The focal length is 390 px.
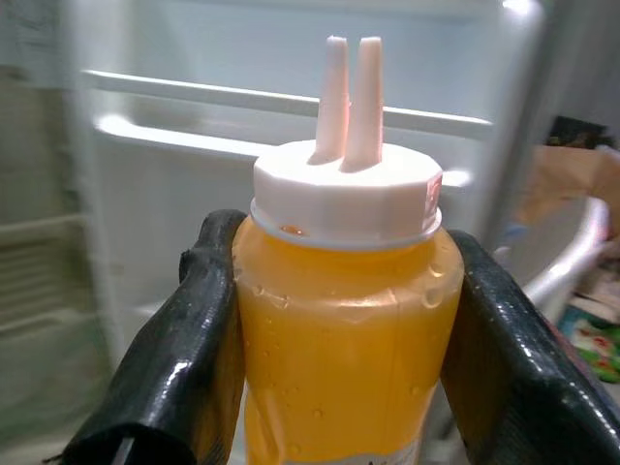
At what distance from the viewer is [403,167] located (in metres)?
0.065

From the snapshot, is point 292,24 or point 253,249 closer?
point 253,249

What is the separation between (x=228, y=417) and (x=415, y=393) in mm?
34

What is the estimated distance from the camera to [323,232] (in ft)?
0.201

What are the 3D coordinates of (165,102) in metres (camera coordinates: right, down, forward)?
(-0.129, -0.112, 0.346)

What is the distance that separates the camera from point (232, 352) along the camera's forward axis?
0.066 metres

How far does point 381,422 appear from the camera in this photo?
2.88 inches

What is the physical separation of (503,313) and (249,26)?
341 millimetres

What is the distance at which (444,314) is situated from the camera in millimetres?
67

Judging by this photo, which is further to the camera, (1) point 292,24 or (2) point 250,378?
(1) point 292,24

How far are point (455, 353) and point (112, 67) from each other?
375mm

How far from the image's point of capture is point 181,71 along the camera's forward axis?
1.191 ft

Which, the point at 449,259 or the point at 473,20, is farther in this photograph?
the point at 473,20

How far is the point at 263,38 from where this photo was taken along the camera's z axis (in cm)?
33.5

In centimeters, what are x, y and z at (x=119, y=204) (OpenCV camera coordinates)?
(-18.9, -2.3, 38.6)

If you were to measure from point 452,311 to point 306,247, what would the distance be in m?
0.029

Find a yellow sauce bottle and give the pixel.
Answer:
(344, 320)

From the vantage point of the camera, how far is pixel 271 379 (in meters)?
0.072
